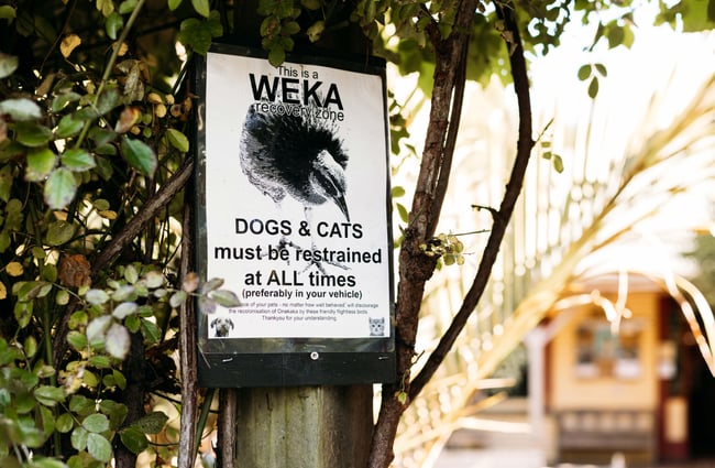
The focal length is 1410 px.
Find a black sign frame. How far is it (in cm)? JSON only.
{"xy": [283, 348], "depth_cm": 146.0}
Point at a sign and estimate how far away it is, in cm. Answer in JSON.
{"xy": [293, 220], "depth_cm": 148.3}
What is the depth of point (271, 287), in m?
1.457
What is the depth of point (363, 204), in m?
1.528
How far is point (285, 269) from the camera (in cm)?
146.7
